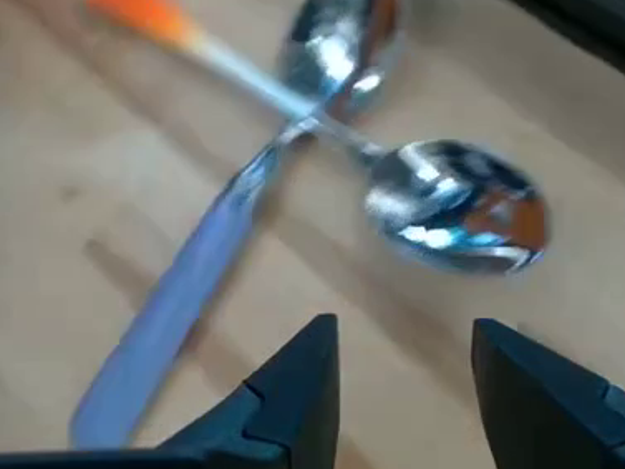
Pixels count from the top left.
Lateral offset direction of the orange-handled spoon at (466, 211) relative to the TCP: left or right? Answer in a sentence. In this image, the orange-handled spoon at (466, 211) sits on the gripper's right.
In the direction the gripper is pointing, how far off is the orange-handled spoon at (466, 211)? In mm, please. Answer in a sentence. Projected onto the approach axis, the distance from the fingertips to the orange-handled spoon at (466, 211) comes to 35mm.
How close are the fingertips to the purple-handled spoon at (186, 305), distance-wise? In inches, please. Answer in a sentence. The purple-handled spoon at (186, 305) lies roughly 3.1in from the fingertips.
